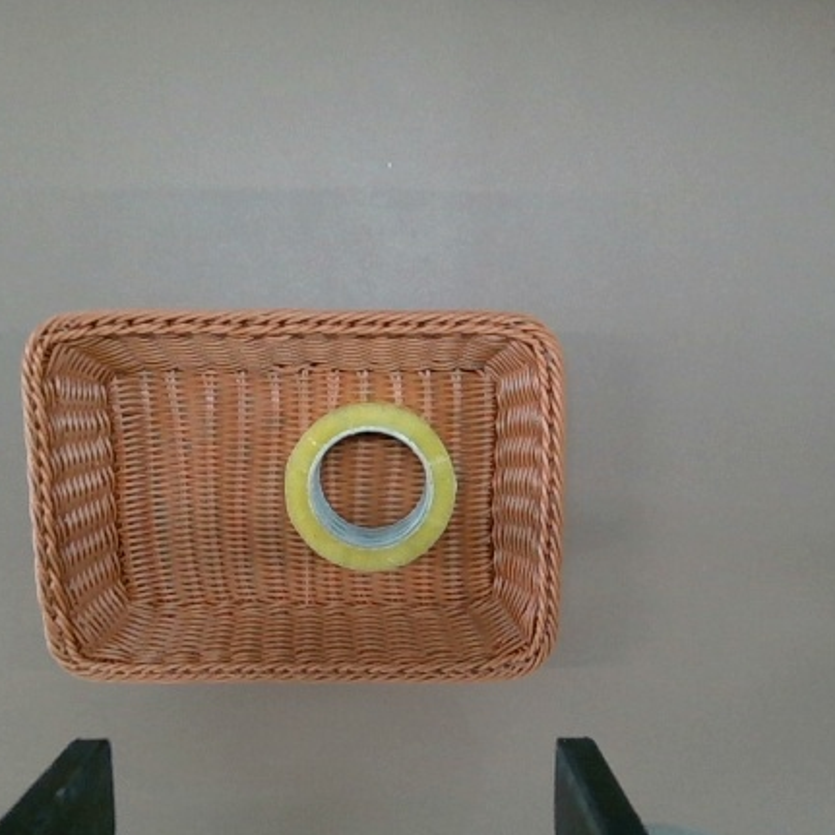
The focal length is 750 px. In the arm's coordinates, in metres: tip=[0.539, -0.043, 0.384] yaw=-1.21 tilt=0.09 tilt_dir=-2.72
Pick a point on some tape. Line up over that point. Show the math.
Tape: pixel (349, 545)
Going straight down, the gripper lands at: (366, 465)
Gap right in the image: about -0.011 m
Gap up in the image: about -0.044 m
Image right, in the arm's axes = (cos(yaw), sin(yaw)) = (cos(-1.21), sin(-1.21)) = (0.353, -0.936)
Image up, in the arm's axes = (-sin(yaw), cos(yaw)) = (0.936, 0.353)
Move = gap right * image right + gap up * image up = -0.011 * (0.353, -0.936) + (-0.044) * (0.936, 0.353) = (-0.045, -0.005) m
New position = tip + move = (0.539, -0.043) + (-0.045, -0.005) = (0.494, -0.048) m
Length of the move = sqrt((-0.045)^2 + (-0.005)^2) = 0.045 m
Lined up to begin with (within 0.02 m)? 0.045 >= 0.02, so no
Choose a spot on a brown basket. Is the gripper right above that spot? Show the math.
Brown basket: pixel (165, 419)
Going straight down, the gripper lands at: (366, 465)
Gap right in the image: about -0.142 m
Gap up in the image: about 0.037 m
Image right, in the arm's axes = (cos(yaw), sin(yaw)) = (cos(-1.21), sin(-1.21)) = (0.353, -0.936)
Image up, in the arm's axes = (-sin(yaw), cos(yaw)) = (0.936, 0.353)
Move = gap right * image right + gap up * image up = -0.142 * (0.353, -0.936) + 0.037 * (0.936, 0.353) = (-0.015, 0.146) m
New position = tip + move = (0.539, -0.043) + (-0.015, 0.146) = (0.524, 0.103) m
Length of the move = sqrt((-0.015)^2 + 0.146^2) = 0.147 m
Lined up (within 0.02 m)? 0.147 >= 0.02, so no
